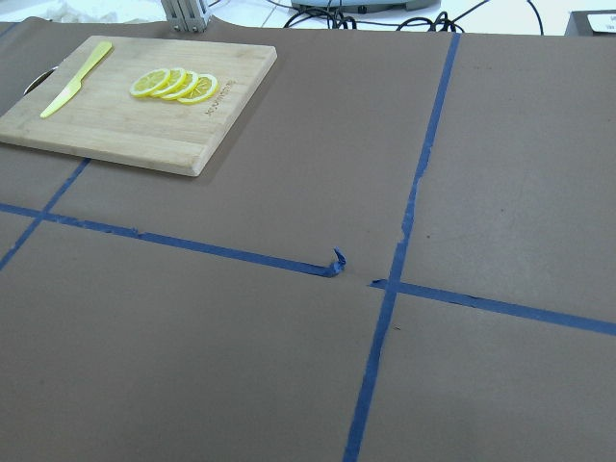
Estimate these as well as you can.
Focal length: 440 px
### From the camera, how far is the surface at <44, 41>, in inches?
30.2 inches from the camera.

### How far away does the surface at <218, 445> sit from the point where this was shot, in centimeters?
It's roughly 32.1 centimeters from the lens.

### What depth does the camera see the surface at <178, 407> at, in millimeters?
Its depth is about 342 millimeters.

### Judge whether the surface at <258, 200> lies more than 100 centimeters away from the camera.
no

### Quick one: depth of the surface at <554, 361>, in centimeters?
Its depth is about 32.2 centimeters.

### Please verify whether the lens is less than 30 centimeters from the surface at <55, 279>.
no

